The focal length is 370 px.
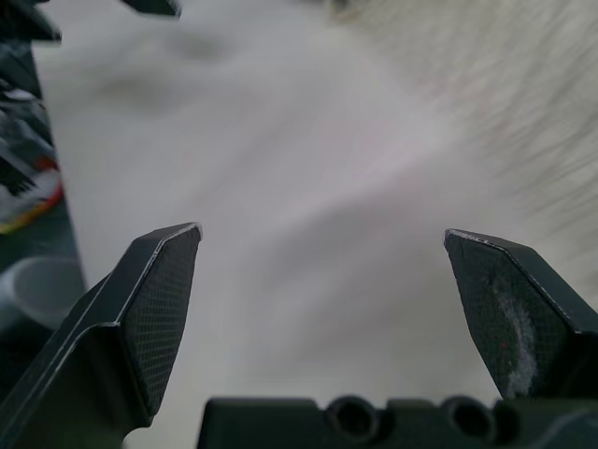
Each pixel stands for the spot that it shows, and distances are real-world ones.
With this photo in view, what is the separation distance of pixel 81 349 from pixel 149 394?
0.055 ft

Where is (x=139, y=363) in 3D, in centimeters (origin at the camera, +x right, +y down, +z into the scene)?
(-2.8, 2.4, 6.4)

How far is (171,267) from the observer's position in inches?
3.14

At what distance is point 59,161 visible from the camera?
0.231 metres

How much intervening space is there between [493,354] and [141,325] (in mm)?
71

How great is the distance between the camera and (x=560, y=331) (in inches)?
2.38

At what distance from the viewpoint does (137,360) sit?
6.3 centimetres

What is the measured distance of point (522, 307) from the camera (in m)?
0.069

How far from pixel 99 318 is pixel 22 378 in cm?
1.2

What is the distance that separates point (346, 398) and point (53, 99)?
0.990 feet

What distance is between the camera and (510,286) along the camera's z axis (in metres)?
0.072

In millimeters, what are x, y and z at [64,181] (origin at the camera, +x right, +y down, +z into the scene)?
(-145, -26, 222)

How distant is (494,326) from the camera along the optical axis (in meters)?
0.077

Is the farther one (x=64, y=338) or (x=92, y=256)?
(x=92, y=256)

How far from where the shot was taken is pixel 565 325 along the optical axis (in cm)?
6.0

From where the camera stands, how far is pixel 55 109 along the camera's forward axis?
256 mm

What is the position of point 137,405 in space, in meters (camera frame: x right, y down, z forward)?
(-0.029, 0.033, 0.066)

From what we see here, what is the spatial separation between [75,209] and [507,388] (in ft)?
0.714

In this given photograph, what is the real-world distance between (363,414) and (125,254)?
0.176 feet
